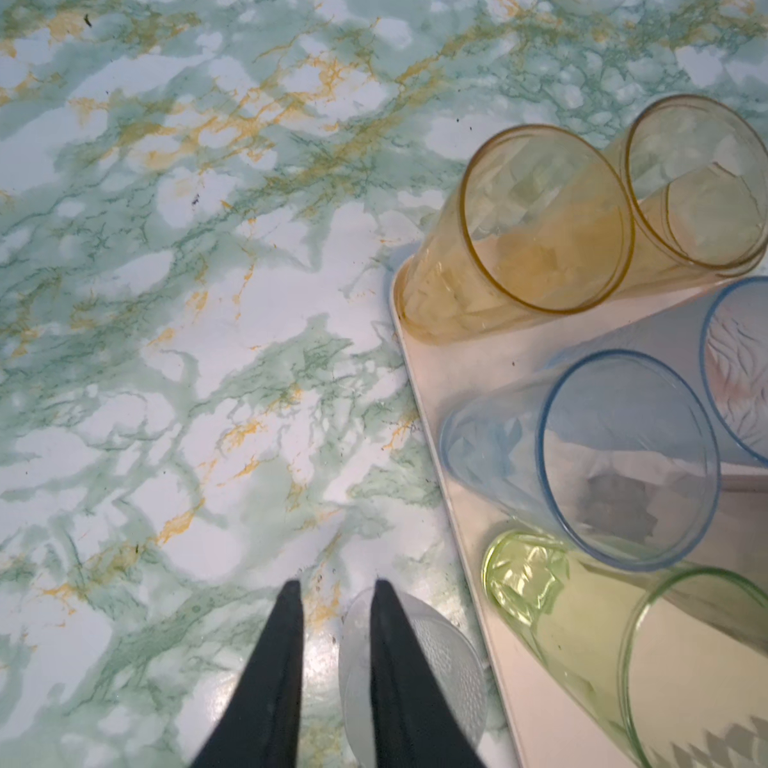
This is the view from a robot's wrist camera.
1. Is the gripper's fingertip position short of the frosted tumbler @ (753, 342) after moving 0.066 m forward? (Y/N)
Y
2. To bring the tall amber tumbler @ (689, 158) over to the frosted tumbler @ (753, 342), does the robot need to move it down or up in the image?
down
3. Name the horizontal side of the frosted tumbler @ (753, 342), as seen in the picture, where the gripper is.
left
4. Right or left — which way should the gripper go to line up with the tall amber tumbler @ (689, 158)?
right
